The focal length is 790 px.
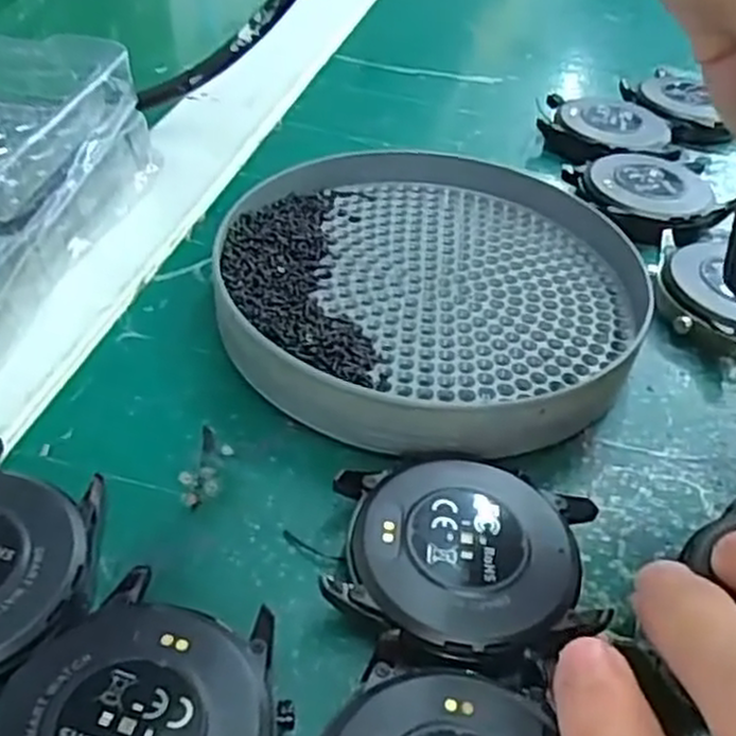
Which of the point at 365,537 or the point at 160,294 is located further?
the point at 160,294

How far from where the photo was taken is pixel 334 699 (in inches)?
5.50

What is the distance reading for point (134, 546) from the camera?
16.0 centimetres

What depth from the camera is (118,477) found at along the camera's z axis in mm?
172

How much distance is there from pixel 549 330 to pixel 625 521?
0.06 metres

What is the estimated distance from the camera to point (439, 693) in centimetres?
13.2

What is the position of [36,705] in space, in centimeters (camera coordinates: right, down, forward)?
(-5.2, 5.3, 12.5)

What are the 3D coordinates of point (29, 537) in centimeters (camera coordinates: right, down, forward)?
(-6.3, 3.1, 14.7)

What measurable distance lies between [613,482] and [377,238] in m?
0.10

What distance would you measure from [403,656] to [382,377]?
7.1 cm

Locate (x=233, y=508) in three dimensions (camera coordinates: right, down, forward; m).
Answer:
(-0.029, 0.030, 0.169)

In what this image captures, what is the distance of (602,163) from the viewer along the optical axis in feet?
0.90

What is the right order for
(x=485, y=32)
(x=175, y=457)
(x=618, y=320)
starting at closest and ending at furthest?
1. (x=175, y=457)
2. (x=618, y=320)
3. (x=485, y=32)

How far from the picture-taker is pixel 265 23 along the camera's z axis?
0.25 meters

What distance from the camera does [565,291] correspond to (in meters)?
0.22

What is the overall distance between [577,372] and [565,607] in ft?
0.22

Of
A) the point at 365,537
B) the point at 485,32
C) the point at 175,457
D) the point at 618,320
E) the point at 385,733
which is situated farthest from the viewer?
the point at 485,32

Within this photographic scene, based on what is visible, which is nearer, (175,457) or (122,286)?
(175,457)

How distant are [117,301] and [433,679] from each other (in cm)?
13.5

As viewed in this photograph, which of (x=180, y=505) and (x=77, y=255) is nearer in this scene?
(x=180, y=505)

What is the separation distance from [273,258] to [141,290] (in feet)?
0.13

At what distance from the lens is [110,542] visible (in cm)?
16.0

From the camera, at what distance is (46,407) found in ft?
0.61
